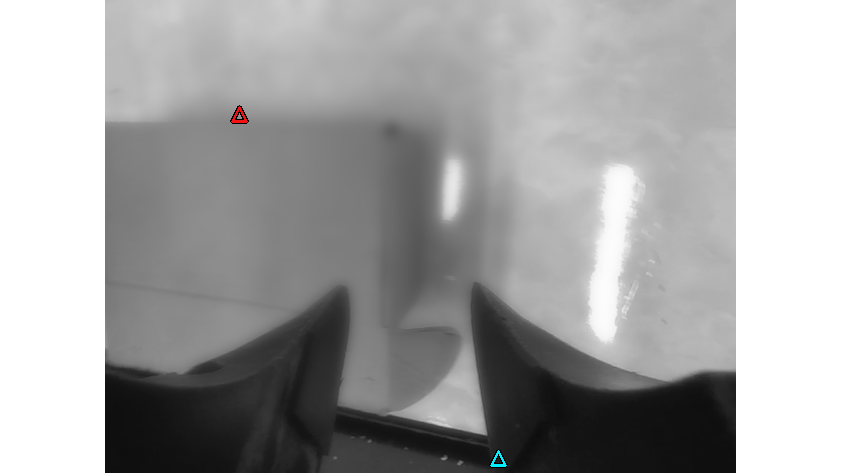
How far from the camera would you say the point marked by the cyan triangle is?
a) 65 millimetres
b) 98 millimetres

b

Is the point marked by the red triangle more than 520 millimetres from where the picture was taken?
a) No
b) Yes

a

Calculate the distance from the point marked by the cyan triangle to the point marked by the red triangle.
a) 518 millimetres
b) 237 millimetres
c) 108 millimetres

b

